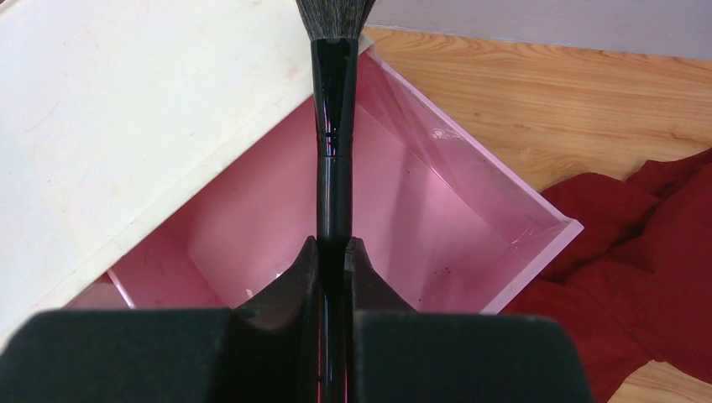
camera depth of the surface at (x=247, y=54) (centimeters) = 16.2
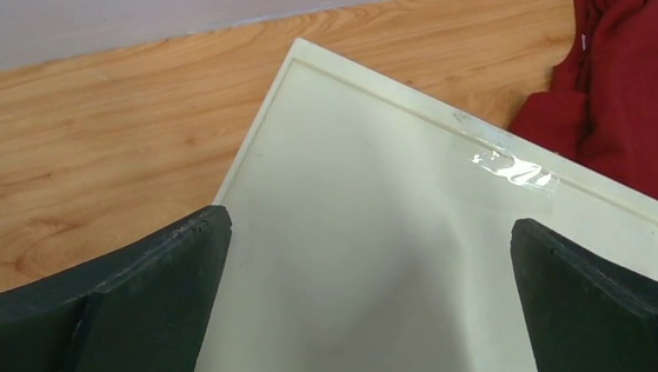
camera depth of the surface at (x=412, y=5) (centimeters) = 50.6
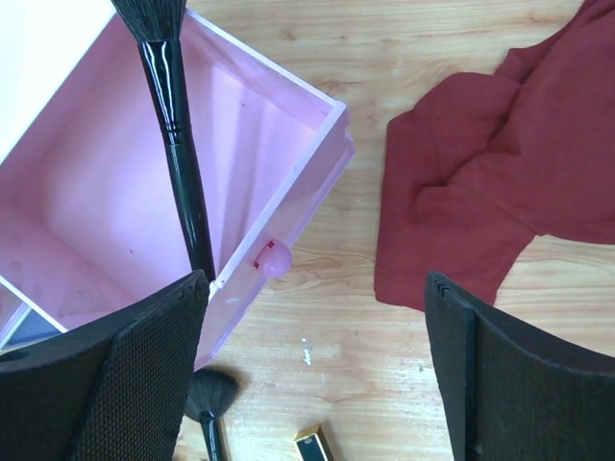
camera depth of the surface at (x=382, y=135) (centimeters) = 40.2
